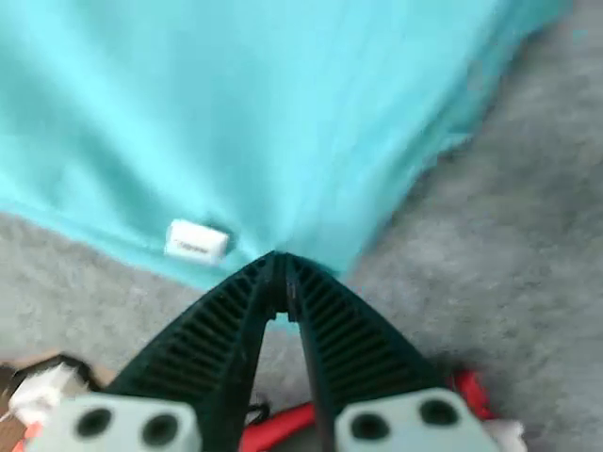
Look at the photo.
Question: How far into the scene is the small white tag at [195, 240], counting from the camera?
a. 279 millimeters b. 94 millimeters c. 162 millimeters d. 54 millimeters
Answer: c.

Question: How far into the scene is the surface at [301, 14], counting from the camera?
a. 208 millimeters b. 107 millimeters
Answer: b.

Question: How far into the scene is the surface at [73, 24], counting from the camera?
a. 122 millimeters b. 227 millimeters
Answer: a.

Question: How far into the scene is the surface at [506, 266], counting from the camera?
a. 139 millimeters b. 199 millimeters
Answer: a.

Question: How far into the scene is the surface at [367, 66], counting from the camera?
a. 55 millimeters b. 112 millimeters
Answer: b.

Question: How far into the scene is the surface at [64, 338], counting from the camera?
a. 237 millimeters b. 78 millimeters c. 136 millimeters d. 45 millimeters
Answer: a.

